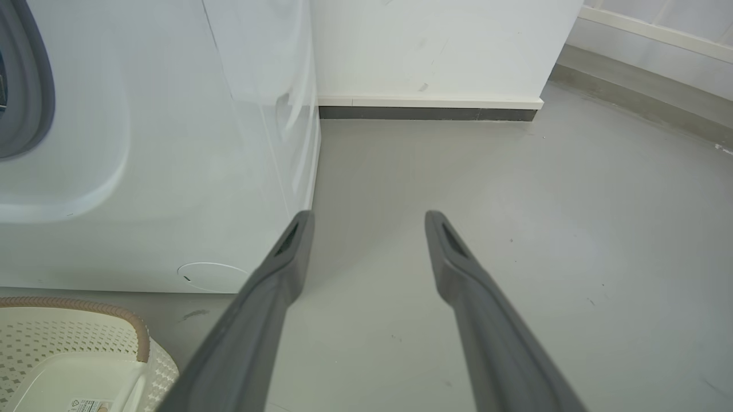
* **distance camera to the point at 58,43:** 193mm
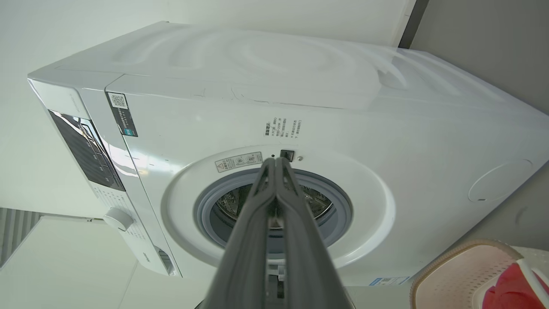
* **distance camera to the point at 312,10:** 706mm
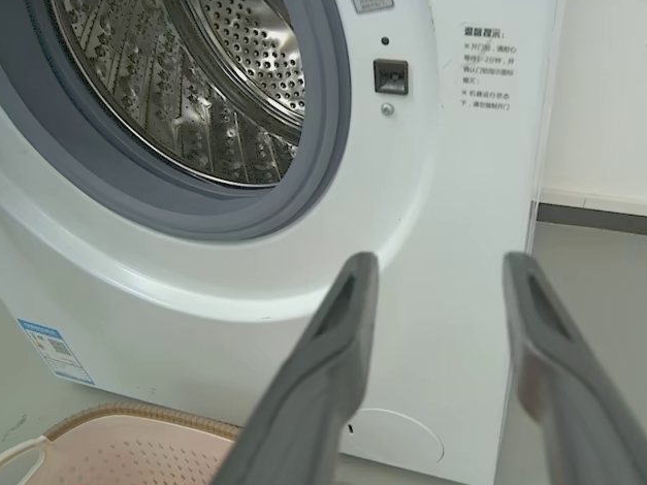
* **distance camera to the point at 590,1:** 723mm
